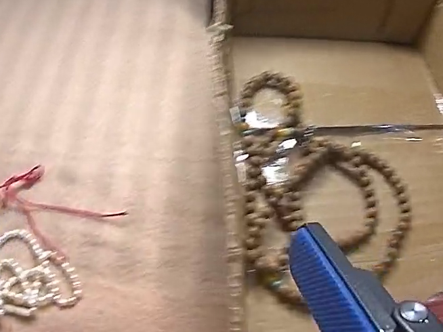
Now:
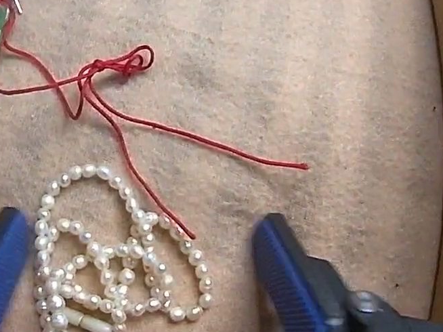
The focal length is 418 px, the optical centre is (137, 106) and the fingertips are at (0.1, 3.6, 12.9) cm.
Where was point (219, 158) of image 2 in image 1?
[80, 218]
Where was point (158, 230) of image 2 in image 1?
[51, 259]
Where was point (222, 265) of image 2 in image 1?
[85, 274]
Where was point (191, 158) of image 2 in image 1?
[65, 219]
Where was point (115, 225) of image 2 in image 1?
[29, 259]
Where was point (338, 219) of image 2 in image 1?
[153, 242]
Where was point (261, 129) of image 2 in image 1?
[102, 199]
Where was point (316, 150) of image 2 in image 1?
[135, 205]
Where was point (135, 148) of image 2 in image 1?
[36, 219]
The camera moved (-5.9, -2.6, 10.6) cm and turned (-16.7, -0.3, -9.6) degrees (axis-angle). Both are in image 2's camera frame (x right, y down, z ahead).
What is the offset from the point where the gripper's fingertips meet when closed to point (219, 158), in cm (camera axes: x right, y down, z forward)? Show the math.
Match in image 1: (80, 218)
Lens distortion: small
With the camera's turn undone = (80, 218) rotated by (16.7, 0.3, 9.6) degrees = (77, 84)
Parallax in x = 77 - 219 = -142 px
Pixels from centre = 77 - 137 = -60 px
Depth = (focal length * move right - pixels from centre * move ahead) / parallax = (418 * (-5.9) - (-60) * 10.6) / (-142) = (-2466.2 - (-636)) / (-142) = -1830.2 / (-142) = 12.9 cm
Right of the camera = (x - centre x) * depth / focal length = (219 - 137) * 12.9 / 418 = 2.5 cm
Down from the camera = (y - centre y) * depth / focal length = (158 - 106) * 12.9 / 418 = 1.6 cm
From the fingertips = (right, down, depth) - fingertips = (2.5, 1.6, 12.9) - (0.1, 3.6, 12.9) = (2.4, -2.0, 0.0) cm
Between the fingers? no
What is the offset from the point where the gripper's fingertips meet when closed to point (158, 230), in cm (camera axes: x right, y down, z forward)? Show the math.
Match in image 1: (51, 259)
Lens distortion: too large to triangulate
Depth ~ 11.5 cm
Right of the camera = (x - centre x) * depth / focal length = (158 - 137) * 11.5 / 418 = 0.6 cm
Down from the camera = (y - centre y) * depth / focal length = (230 - 106) * 11.5 / 418 = 3.4 cm
From the fingertips = (right, down, depth) - fingertips = (0.6, 3.4, 11.5) - (0.1, 3.6, 12.9) = (0.5, -0.2, -1.4) cm
Between the fingers? yes
